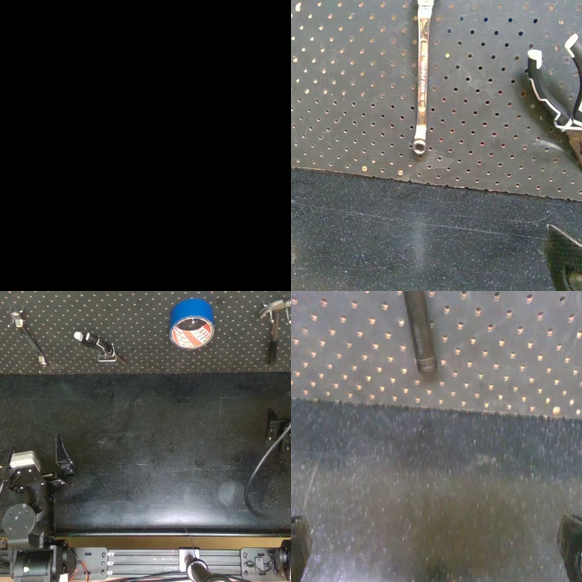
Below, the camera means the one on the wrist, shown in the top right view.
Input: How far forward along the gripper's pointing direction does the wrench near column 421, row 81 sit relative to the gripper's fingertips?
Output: Roughly 24.4 centimeters ahead of the tips.
